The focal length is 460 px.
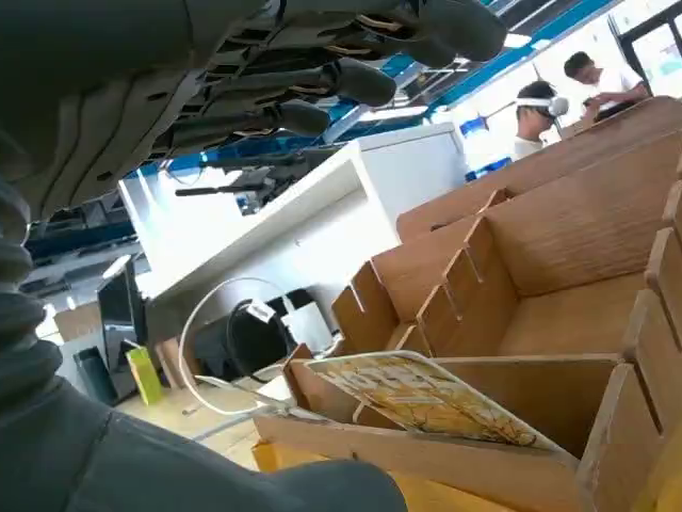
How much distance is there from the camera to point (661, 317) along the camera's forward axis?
0.358 ft

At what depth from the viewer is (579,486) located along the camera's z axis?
90 millimetres

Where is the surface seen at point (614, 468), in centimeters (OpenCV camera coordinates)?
(5.8, 4.6, 9.2)

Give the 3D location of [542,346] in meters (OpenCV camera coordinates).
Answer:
(0.087, 0.039, 0.190)

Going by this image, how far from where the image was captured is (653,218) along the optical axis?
174 millimetres

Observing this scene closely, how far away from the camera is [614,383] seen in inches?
3.84

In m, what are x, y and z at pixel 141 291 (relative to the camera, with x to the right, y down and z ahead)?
(-0.530, 0.096, 1.272)

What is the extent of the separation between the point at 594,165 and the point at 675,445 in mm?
119

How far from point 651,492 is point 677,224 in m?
0.073

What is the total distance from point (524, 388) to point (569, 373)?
17 mm

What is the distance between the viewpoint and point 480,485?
116 millimetres

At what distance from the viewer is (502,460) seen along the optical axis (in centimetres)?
10.6

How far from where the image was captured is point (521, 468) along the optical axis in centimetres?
10.2

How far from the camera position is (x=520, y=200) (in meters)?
0.214

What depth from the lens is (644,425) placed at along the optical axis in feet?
0.326
